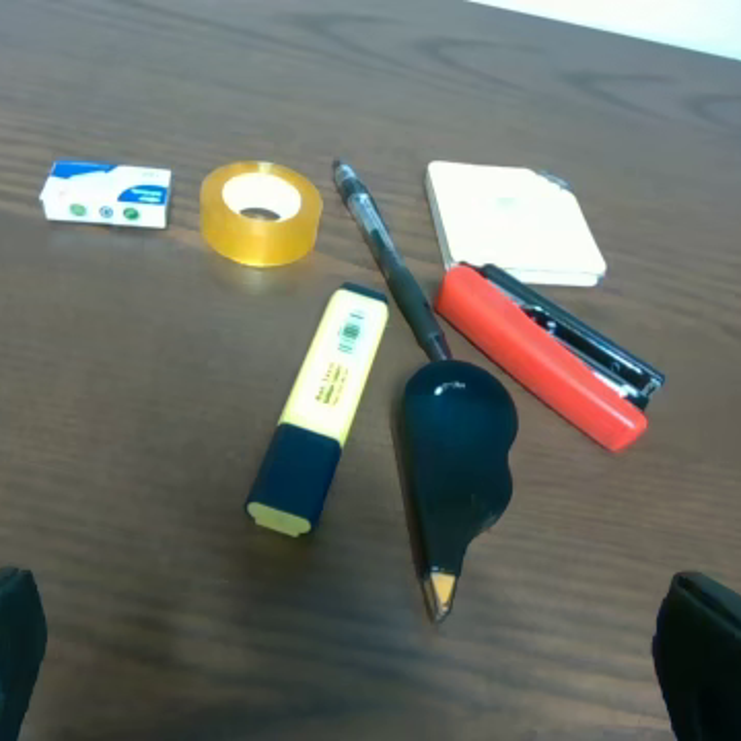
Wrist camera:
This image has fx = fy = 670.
**Check the length of the white eraser.
[a] 10.5cm [b] 20.5cm [c] 5.4cm [d] 40.1cm**
c

**Of the black pen and the yellow highlighter, which has the smaller depth?
[a] the black pen [b] the yellow highlighter**
b

**I want to know how far the black pen seen at (379, 237) is from the red stapler seen at (546, 357).
[a] 9.8cm [b] 34.5cm [c] 18.4cm [d] 64.8cm**
a

